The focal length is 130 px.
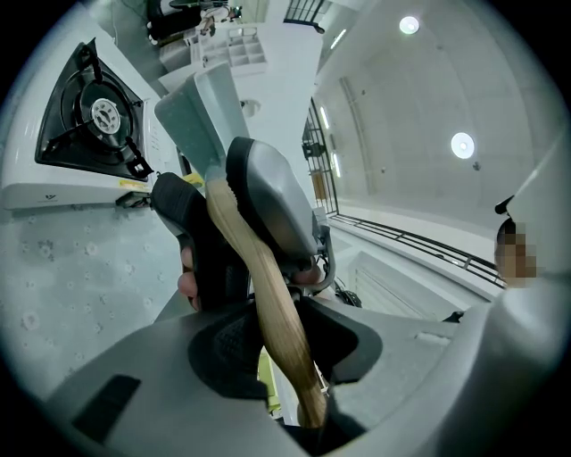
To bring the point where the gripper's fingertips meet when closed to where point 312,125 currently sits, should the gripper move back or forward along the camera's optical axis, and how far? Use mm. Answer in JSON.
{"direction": "forward", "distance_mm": 3595}

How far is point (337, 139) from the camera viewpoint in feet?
14.036

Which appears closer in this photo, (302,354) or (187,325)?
(187,325)

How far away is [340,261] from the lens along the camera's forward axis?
83.93 inches

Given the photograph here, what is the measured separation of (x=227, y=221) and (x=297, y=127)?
2915 millimetres

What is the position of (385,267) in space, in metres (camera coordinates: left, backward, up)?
(-1.443, -1.653, -0.548)

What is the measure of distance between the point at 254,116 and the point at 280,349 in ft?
9.332

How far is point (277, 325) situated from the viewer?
81 mm

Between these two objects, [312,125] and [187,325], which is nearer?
[187,325]

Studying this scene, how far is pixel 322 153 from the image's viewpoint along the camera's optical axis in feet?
13.396

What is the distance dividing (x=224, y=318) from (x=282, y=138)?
2.810 m

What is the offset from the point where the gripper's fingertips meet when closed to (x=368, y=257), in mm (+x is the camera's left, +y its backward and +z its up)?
(-1348, -1899, -411)

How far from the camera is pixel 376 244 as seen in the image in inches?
81.54

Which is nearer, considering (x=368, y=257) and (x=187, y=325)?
(x=187, y=325)

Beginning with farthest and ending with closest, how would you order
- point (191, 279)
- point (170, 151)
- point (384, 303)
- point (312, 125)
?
point (312, 125)
point (384, 303)
point (170, 151)
point (191, 279)

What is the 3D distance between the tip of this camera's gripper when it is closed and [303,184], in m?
3.912

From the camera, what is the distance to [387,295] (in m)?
1.853

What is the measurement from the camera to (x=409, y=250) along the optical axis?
150.8 cm

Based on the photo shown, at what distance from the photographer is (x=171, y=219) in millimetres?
81

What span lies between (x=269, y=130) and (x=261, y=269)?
108.40 inches

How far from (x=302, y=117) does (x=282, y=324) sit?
3083mm

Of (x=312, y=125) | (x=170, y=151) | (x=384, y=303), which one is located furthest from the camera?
(x=312, y=125)

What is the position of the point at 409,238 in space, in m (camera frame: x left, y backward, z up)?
(-2.419, -2.085, -0.182)

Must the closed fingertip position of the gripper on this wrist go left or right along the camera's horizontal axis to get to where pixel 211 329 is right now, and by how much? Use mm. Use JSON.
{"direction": "left", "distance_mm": 46}

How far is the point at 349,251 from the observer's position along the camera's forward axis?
2.220 m

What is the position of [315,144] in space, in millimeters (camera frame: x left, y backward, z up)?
(-956, -3914, 2785)

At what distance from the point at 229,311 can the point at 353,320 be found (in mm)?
73
